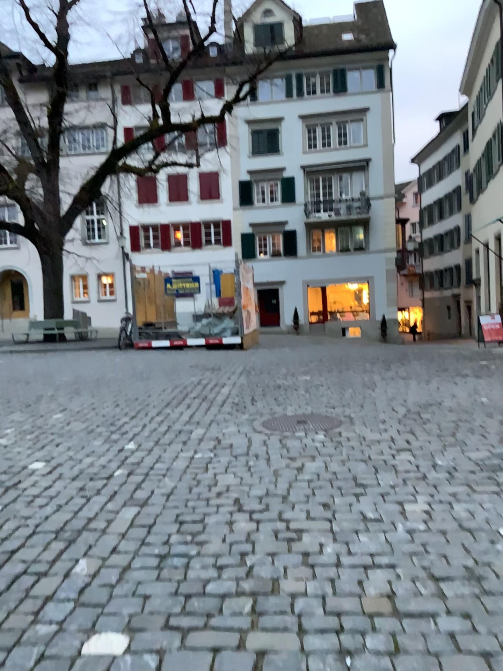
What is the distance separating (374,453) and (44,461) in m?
2.60

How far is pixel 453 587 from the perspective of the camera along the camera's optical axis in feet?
7.99

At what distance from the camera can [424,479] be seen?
374 centimetres

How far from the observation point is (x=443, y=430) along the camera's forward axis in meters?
4.90

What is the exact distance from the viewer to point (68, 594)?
97.6 inches

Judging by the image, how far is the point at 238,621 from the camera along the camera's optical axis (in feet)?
7.25

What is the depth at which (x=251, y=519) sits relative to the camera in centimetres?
323

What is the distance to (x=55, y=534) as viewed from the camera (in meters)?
3.10

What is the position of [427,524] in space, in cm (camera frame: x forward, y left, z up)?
(307, -97, -107)

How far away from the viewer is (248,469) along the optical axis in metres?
4.14

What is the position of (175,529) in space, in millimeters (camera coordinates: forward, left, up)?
(3123, 417, -1121)

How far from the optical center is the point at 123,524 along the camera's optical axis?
3213 millimetres

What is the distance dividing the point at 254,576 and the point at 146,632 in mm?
592

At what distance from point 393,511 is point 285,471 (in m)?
0.97

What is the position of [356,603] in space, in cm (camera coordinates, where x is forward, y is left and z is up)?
(233, -44, -114)
